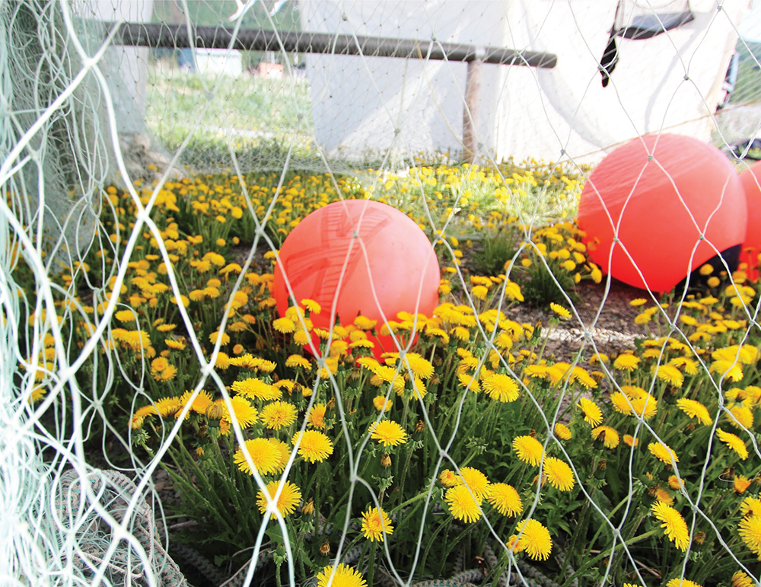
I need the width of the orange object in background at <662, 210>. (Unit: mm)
about 284mm
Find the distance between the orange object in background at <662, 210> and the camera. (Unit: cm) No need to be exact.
about 105cm
